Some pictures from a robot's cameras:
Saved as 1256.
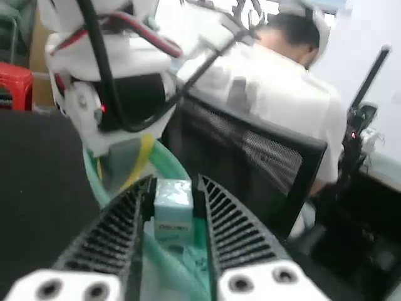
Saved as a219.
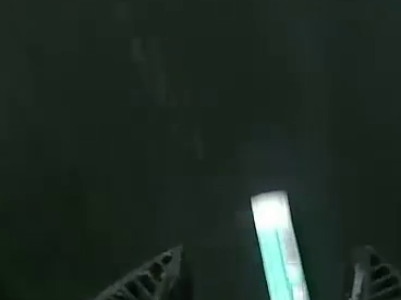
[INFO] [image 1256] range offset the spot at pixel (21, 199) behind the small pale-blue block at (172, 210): 10.0in
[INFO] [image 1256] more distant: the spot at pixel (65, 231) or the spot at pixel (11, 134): the spot at pixel (11, 134)
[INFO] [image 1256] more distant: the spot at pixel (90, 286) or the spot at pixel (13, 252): the spot at pixel (13, 252)
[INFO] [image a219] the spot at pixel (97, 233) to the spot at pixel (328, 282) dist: 5.0in
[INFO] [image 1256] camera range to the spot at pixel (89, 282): 2.9in
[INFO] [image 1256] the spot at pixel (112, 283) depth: 2.9in
